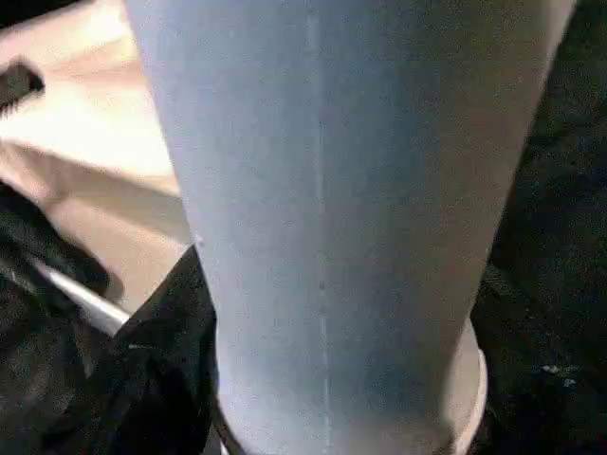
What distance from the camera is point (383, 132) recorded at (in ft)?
0.136

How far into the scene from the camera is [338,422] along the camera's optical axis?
0.067m

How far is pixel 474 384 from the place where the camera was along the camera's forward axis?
0.071 meters

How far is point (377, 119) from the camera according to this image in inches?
1.61

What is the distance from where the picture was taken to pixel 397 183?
0.045 meters

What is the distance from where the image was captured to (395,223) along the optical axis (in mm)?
48

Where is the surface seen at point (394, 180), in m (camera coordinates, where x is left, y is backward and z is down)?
(-0.011, -0.044, -0.006)

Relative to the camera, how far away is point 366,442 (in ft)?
0.226

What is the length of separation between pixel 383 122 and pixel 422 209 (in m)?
0.013

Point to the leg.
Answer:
(322,218)

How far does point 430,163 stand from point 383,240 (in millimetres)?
11

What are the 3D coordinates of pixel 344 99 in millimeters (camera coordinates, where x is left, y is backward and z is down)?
(-4, -40, -14)

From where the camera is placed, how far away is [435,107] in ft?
0.132
